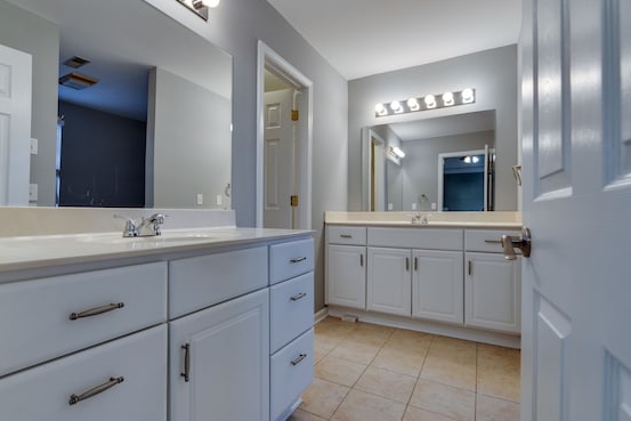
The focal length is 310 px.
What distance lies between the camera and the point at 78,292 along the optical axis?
0.68 meters

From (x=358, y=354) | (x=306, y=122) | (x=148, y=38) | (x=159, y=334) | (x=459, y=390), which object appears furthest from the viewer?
(x=306, y=122)

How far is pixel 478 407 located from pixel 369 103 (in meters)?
2.69

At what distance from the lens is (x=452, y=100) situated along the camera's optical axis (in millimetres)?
2773

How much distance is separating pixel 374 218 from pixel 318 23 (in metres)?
1.83

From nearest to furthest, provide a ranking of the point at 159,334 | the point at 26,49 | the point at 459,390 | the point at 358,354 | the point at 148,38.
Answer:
the point at 159,334 < the point at 26,49 < the point at 148,38 < the point at 459,390 < the point at 358,354

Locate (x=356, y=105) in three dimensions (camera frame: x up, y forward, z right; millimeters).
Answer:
(1139, 3253, 448)

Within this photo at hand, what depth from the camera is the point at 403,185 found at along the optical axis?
9.85 ft

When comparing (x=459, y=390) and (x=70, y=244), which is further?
(x=459, y=390)

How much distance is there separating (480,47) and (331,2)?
142 cm

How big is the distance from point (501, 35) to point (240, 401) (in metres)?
3.02

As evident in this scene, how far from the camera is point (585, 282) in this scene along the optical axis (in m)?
0.40

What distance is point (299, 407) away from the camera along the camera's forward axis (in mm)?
1572

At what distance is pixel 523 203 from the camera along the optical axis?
2.70 feet

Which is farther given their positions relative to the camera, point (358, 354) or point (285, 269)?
point (358, 354)

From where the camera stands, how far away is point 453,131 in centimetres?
280

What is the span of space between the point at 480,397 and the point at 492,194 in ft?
5.31

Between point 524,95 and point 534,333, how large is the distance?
598 mm

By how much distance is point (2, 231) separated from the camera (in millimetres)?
977

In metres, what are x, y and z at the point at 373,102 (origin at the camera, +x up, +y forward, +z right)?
(1.15, 3.17, 0.62)

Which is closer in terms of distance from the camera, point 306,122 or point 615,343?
point 615,343

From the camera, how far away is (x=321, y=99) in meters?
2.79

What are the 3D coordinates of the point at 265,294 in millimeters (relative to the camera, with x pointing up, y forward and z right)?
(-331, 1226, -196)
